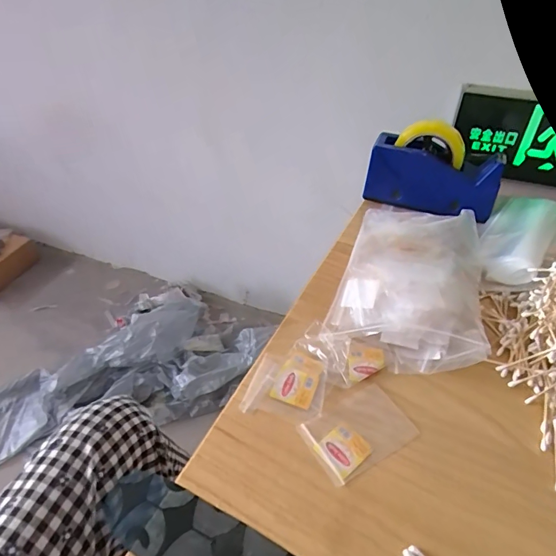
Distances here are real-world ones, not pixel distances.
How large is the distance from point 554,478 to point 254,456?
26.9 centimetres

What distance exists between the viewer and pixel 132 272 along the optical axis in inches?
52.09

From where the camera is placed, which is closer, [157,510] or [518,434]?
[157,510]

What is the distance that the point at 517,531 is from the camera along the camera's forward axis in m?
0.338

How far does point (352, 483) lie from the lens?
365 millimetres

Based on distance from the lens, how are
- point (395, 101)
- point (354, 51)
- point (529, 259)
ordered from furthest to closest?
point (395, 101), point (354, 51), point (529, 259)

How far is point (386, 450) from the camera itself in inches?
15.22

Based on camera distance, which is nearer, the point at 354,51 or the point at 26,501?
the point at 26,501

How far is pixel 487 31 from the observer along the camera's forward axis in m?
0.797

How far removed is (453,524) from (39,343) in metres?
1.157

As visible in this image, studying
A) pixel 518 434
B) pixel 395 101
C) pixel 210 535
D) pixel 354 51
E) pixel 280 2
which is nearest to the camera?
pixel 210 535

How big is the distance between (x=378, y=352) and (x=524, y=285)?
0.712 ft

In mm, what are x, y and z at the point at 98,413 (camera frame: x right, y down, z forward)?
(-183, 138, 421)

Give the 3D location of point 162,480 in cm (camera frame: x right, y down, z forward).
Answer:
(-10.2, 17.9, 36.4)

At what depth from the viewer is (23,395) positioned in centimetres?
98.8

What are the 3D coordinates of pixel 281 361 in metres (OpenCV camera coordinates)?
(0.004, 0.093, 0.461)

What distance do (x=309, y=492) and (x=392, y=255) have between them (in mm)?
298

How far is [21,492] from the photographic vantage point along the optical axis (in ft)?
1.158

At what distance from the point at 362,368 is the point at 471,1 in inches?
27.97

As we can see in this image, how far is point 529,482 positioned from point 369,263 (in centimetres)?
27.7

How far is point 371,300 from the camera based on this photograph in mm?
490

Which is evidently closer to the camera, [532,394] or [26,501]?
[26,501]

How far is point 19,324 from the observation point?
3.960ft
